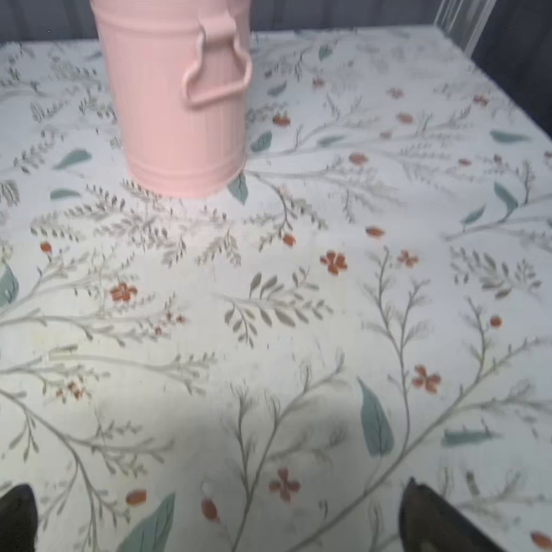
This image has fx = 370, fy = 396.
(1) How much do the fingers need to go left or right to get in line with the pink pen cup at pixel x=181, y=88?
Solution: Left 2.5cm.
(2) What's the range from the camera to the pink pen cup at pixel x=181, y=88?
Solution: 19.6cm.
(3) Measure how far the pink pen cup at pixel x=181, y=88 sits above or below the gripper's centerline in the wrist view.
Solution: Up 9.3cm.
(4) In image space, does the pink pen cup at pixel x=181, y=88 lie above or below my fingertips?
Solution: Above.
